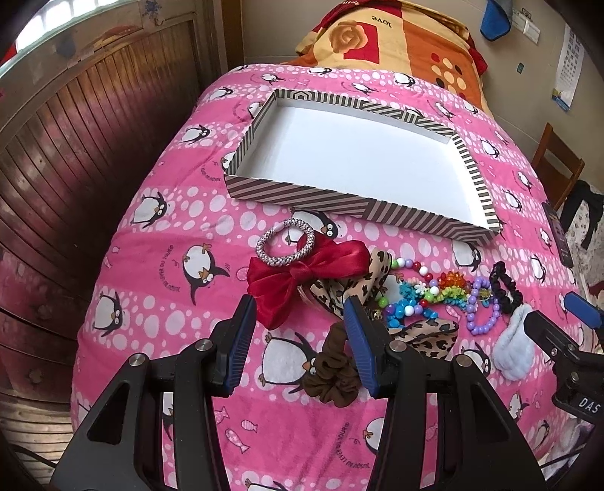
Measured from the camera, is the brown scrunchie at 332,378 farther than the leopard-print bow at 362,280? no
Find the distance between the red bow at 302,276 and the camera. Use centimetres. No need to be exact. 19
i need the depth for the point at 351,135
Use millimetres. 318
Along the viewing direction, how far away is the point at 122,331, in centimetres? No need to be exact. 17
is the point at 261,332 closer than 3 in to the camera no
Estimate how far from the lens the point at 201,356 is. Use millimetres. 70
